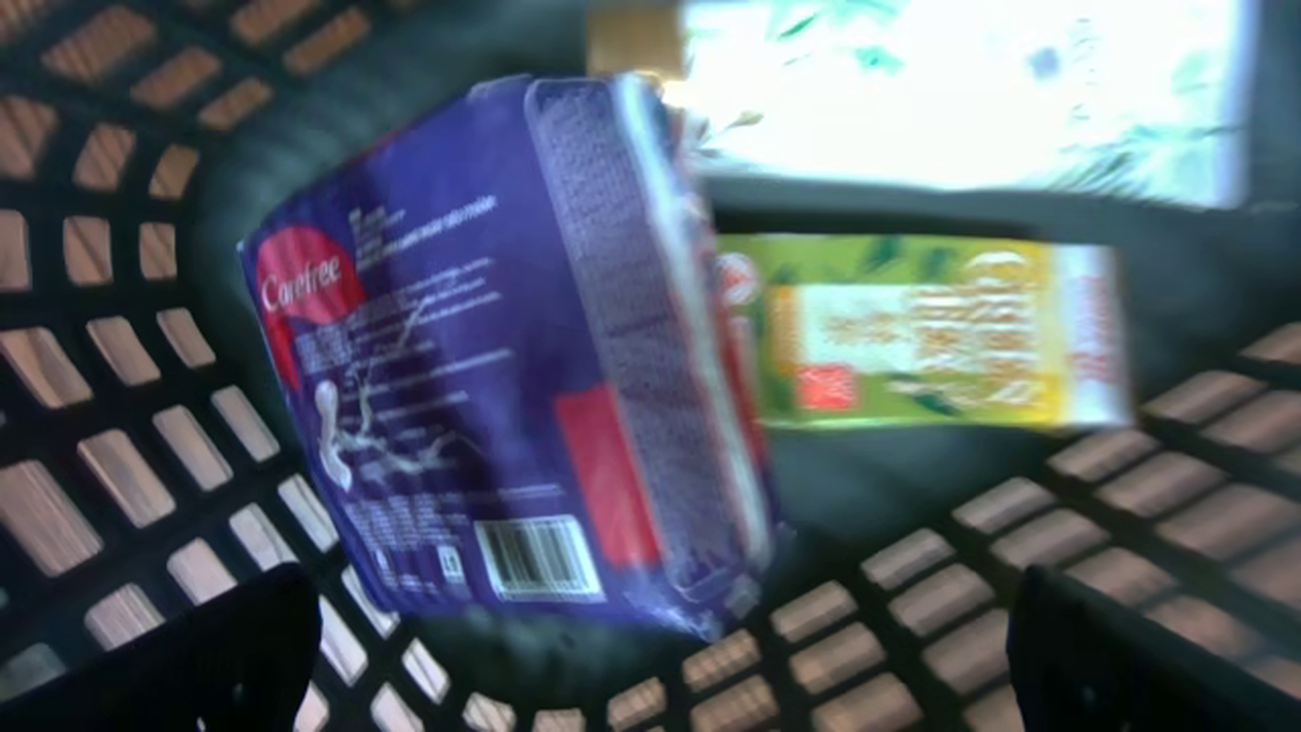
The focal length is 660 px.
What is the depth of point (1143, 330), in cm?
23.1
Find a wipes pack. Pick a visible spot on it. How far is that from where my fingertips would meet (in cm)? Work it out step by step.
Where the fingertips would meet: at (648, 602), depth ≈ 9.5 cm
Wipes pack: at (480, 275), depth ≈ 14.1 cm
Forward = object depth - fingertip depth = 14.1 - 9.5 = 4.6 cm
Right of the fingertips ≈ -3.6 cm
Down from the fingertips ≈ -5.4 cm
Total distance = sqrt(forward^2 + right^2 + down^2) = sqrt(4.6^2 + (-3.6)^2 + (-5.4)^2) = 8.0 cm
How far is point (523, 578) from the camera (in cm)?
15.6
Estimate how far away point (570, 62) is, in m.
0.198
